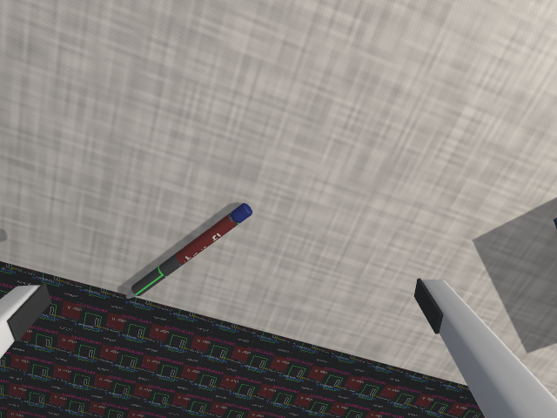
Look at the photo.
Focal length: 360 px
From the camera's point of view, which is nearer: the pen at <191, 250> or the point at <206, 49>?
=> the point at <206, 49>
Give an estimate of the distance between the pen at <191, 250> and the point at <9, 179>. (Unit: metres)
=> 0.114 meters
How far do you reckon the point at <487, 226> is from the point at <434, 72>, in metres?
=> 0.104 meters
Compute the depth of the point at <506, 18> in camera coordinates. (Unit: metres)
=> 0.181 meters
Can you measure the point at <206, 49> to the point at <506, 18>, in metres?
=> 0.153 meters
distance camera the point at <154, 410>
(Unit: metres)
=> 1.602 meters
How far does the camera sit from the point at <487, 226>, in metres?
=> 0.228 meters
